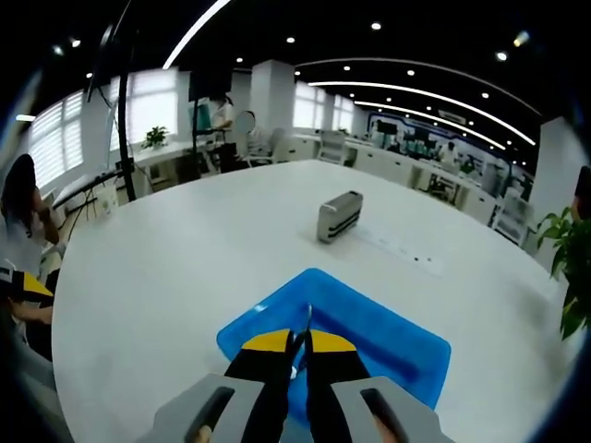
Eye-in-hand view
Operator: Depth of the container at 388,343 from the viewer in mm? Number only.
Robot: 156
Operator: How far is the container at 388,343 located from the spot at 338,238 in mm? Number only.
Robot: 216
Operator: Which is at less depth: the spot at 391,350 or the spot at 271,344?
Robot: spot at 271,344
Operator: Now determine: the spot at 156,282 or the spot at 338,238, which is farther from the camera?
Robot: spot at 338,238
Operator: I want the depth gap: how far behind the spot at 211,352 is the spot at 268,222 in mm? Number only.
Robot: 225
